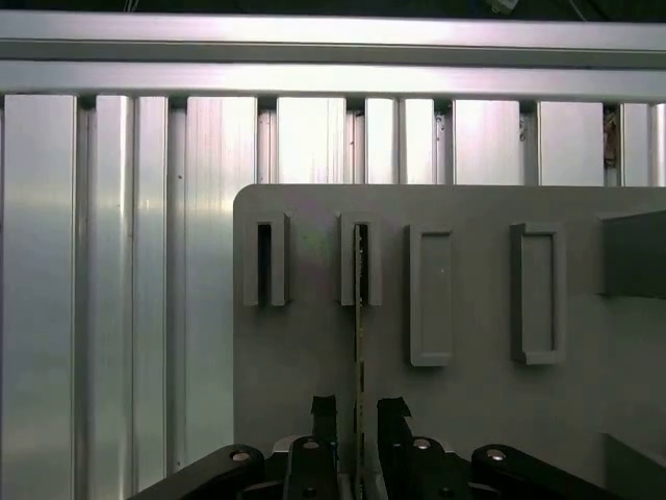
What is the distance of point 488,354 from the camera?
17.6cm

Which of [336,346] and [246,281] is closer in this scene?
[246,281]

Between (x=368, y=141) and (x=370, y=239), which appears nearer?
(x=370, y=239)

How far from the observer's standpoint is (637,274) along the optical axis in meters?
0.160

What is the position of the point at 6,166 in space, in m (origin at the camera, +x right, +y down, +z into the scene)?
(-0.144, -0.039, 0.180)

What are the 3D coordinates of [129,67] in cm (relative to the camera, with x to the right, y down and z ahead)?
(-9.0, -8.3, 18.1)

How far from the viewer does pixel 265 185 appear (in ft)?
0.579

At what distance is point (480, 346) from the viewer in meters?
0.176

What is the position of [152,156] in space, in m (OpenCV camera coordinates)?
(-0.080, -0.044, 0.182)

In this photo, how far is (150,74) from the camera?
7.14 inches

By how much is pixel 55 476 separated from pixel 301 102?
0.646ft

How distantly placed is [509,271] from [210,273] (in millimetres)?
130

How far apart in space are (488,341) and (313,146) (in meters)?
0.115

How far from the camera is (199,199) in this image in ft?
0.598

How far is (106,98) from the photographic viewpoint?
18.1 cm

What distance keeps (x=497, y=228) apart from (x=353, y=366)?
0.281 feet

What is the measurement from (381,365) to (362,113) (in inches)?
4.47

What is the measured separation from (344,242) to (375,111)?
0.067 metres

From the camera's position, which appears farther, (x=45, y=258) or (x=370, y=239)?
(x=45, y=258)

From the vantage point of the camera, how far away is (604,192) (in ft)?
0.592

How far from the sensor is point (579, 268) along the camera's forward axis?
17.9 cm
